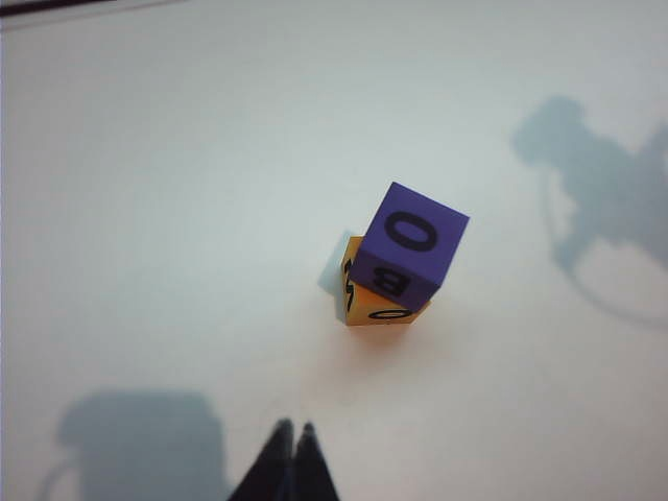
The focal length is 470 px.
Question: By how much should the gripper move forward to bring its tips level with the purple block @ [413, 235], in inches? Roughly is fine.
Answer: approximately 7 in

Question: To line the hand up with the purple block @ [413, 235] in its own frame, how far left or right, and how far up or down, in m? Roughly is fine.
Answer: 0.05 m to the right, then 0.05 m down

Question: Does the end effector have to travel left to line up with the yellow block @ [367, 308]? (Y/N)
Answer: N

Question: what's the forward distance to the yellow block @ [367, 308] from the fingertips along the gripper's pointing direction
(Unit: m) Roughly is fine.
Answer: approximately 0.19 m

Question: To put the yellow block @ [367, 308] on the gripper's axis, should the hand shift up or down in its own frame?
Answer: down

